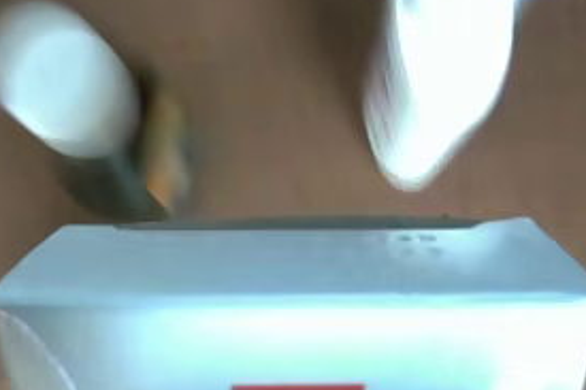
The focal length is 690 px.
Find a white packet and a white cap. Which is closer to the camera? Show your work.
White packet: pixel (299, 388), depth: about 5.8 cm
White cap: pixel (54, 73), depth: about 17.1 cm
Depths: 5.8 < 17.1
Closer: white packet
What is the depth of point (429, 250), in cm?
6.5
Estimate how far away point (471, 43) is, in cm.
17.6
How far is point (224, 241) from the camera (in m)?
0.067
